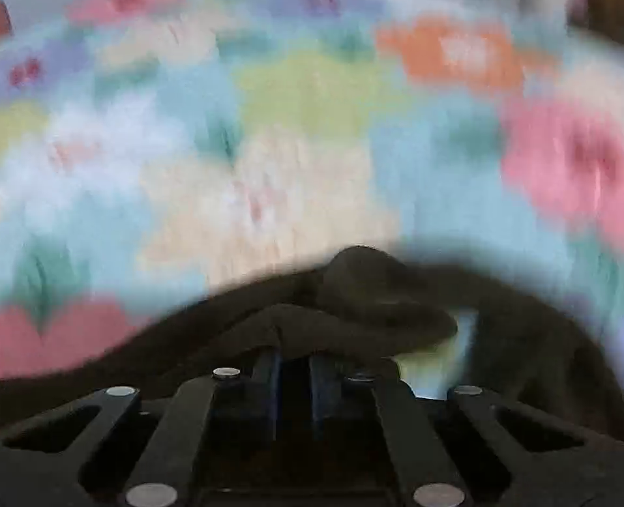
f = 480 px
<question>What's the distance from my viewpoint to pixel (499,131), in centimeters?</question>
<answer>32.0cm</answer>
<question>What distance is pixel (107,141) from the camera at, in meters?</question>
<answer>0.317m</answer>
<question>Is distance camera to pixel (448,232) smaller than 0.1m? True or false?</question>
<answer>false</answer>
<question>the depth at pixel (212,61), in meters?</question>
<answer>0.400m</answer>
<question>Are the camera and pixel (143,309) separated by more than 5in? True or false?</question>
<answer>true</answer>
